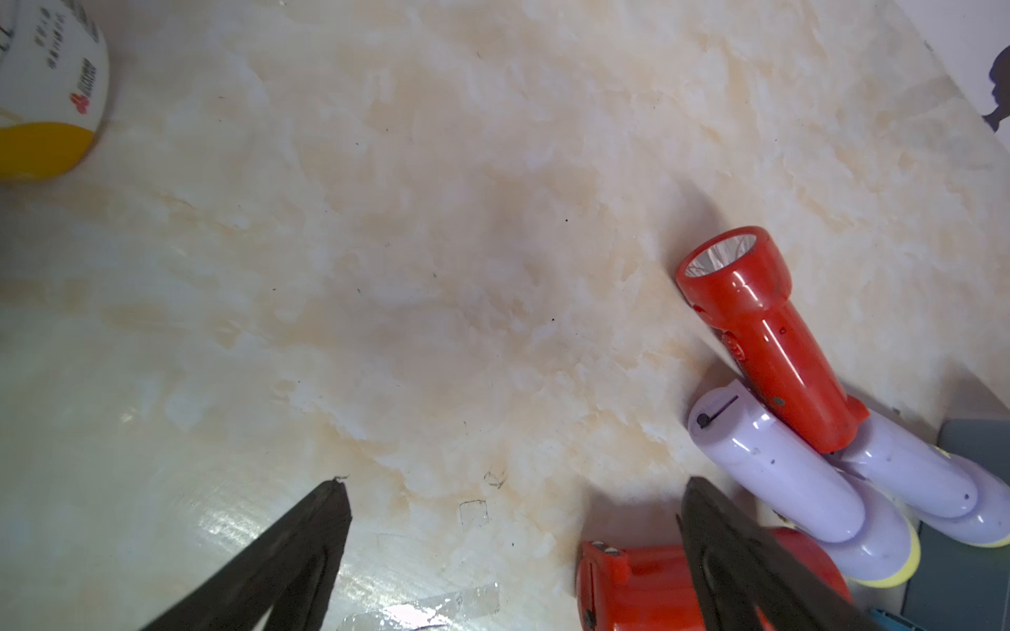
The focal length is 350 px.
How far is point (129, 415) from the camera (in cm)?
12.3
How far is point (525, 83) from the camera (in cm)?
18.2
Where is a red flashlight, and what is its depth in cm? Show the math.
Position in the image: (734, 281)
Endpoints: (710, 239), (841, 448)
Size in pixels = √((841 − 710)² + (448 − 239)²) = 247 px
Actual size ≈ 12.3 cm
Distance = focal length × actual size / size in pixels = 350 × 12.3 / 247 = 17.4 cm
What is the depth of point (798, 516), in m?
0.18
